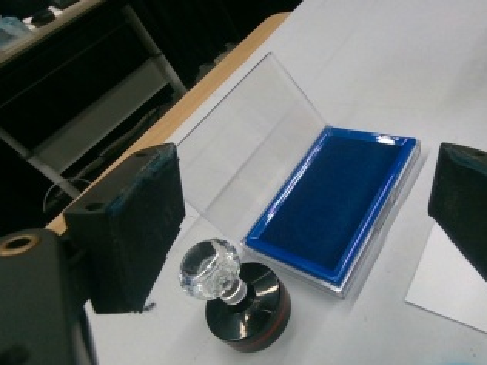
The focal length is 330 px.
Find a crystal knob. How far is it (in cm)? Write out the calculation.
Position in the image: (208, 274)
Edge pixels: (212, 239), (212, 298)
Size in the image = 298 - 239 = 59 px
Actual size: about 3.1 cm
Distance = focal length * actual size / size in the image = 330 * 3.1 / 59 = 17.3 cm
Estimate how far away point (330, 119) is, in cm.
34.1
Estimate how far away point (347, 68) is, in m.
0.394
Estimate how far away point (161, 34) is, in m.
1.827
